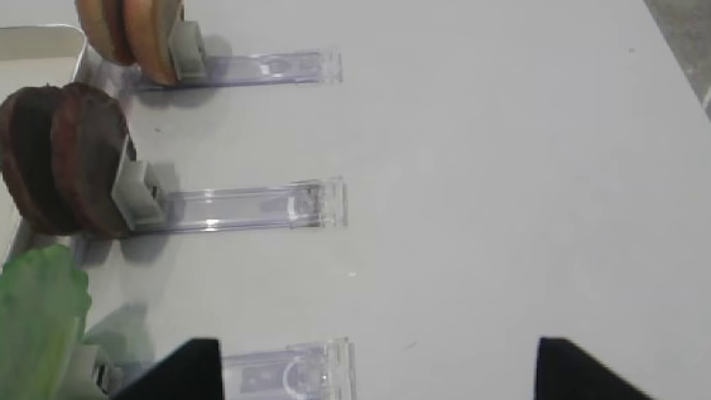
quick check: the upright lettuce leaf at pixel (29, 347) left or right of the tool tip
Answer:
left
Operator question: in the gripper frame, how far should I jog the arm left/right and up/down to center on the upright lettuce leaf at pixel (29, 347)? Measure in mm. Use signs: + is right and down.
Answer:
-148, 68
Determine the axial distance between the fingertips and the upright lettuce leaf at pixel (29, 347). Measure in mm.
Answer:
128
